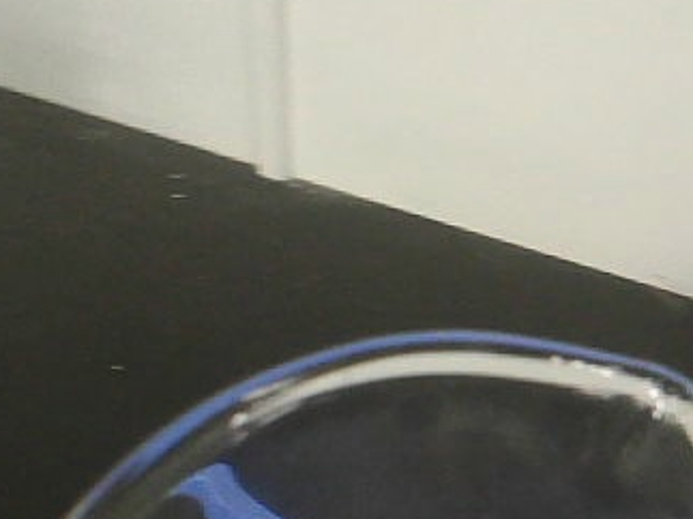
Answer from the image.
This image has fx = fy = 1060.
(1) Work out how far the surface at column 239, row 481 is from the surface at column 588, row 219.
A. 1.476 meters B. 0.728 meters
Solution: B. 0.728 meters
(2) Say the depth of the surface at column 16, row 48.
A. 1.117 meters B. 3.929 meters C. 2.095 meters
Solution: A. 1.117 meters
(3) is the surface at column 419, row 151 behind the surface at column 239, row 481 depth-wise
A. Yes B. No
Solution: A. Yes
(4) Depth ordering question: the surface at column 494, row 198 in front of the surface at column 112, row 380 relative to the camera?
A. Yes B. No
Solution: B. No
